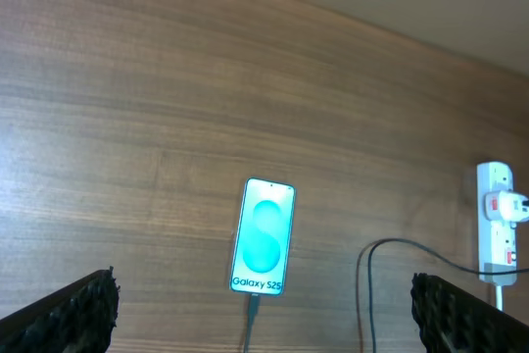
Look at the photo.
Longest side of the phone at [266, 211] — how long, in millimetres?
close to 145 millimetres
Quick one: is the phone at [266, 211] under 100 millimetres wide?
yes
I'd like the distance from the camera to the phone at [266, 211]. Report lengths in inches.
It's roughly 16.8 inches from the lens.
